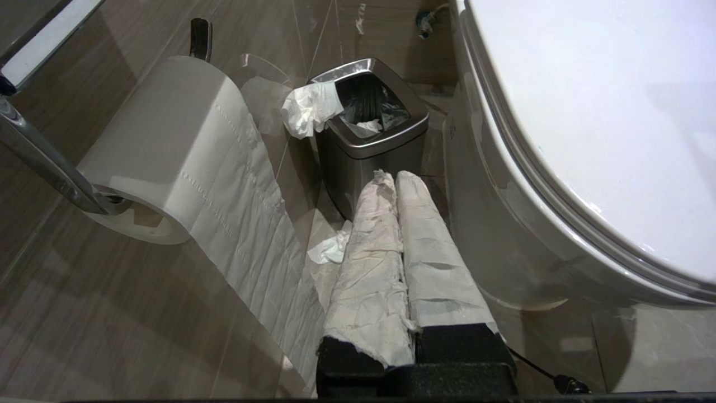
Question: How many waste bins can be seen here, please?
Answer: There is one waste bin.

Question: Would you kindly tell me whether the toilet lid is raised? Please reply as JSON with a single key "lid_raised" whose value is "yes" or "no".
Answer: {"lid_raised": "no"}

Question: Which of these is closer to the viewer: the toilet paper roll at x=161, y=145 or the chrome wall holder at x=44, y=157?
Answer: chrome wall holder

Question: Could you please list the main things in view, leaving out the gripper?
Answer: Toilet, toilet paper roll, metal holder, waste bin, crumpled paper

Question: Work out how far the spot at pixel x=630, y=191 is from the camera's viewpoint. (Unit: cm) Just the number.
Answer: 36.5

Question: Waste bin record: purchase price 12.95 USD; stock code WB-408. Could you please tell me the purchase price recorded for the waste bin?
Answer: The recorded purchase price of the waste bin is 12.95 USD.

